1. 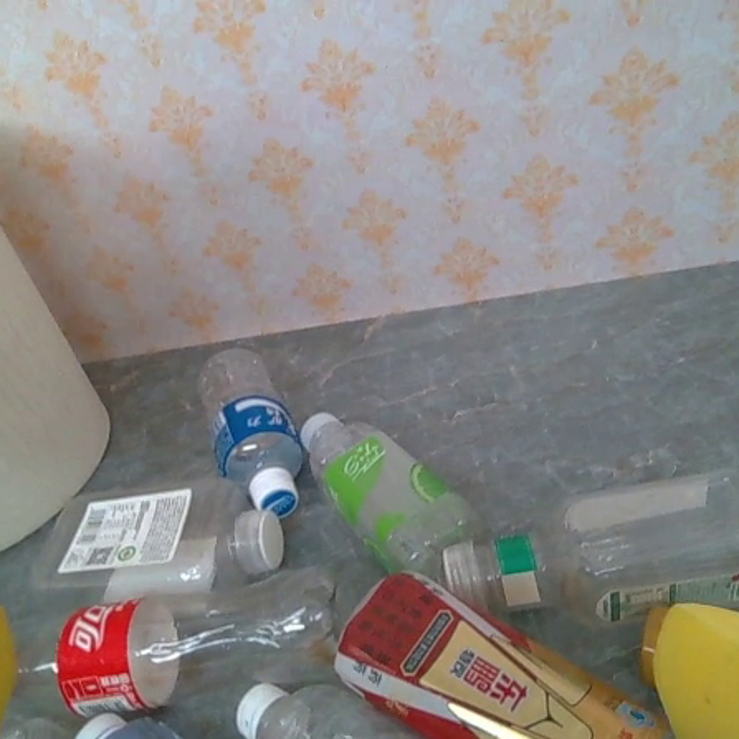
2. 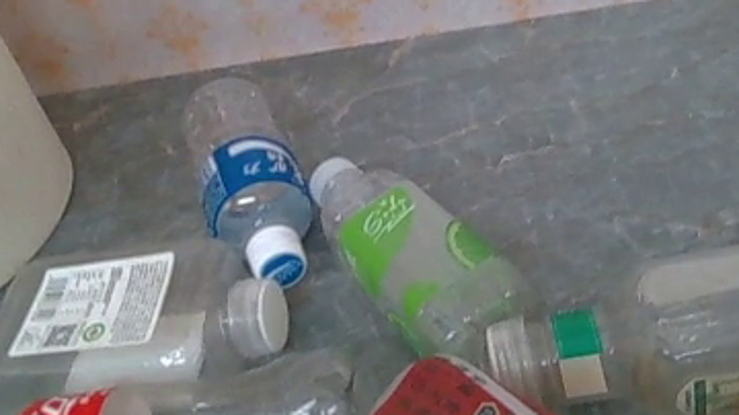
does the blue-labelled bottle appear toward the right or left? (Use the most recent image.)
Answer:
left
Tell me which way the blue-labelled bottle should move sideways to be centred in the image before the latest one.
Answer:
right
